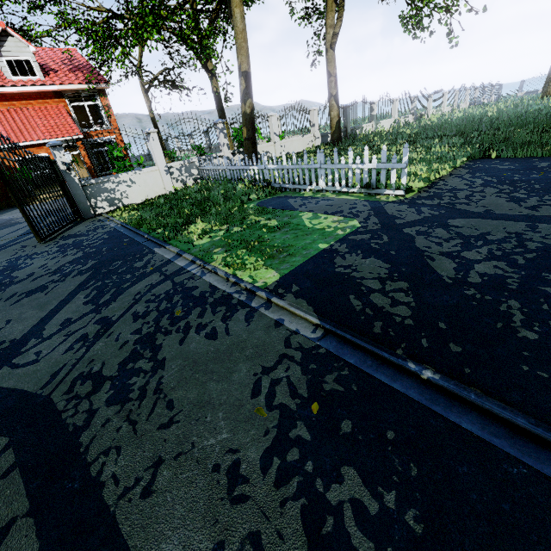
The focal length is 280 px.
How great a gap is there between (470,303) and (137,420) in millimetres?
3387

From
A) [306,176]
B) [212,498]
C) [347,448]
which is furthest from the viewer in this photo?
[306,176]

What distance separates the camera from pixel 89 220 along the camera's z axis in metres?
9.89

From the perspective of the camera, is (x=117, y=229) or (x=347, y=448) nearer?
(x=347, y=448)

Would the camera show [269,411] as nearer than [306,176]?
Yes

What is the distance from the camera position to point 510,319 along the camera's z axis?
2613 millimetres

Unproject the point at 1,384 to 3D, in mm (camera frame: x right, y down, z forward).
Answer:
(-2924, 1161, 2938)

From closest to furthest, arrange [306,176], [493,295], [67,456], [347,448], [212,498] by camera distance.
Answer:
[212,498]
[347,448]
[67,456]
[493,295]
[306,176]

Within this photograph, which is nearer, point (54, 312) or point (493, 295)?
point (493, 295)

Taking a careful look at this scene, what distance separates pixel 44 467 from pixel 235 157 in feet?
45.6

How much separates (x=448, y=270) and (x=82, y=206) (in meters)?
11.7

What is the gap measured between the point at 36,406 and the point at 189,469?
1.80 m

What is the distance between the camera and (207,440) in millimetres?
2068

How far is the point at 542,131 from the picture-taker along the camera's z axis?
955cm

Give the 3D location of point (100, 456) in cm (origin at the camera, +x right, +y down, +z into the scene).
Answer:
(-132, 137, 208)

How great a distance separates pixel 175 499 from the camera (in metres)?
1.75

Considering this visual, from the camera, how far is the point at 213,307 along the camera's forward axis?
3.68m

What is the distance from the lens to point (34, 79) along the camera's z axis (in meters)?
17.8

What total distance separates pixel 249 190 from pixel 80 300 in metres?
6.39

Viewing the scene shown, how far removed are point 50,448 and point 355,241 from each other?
442cm

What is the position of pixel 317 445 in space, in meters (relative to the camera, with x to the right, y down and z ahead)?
(0.29, 1.19, 1.92)

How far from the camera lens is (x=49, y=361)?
3.17 m

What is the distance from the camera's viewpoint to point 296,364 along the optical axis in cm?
261
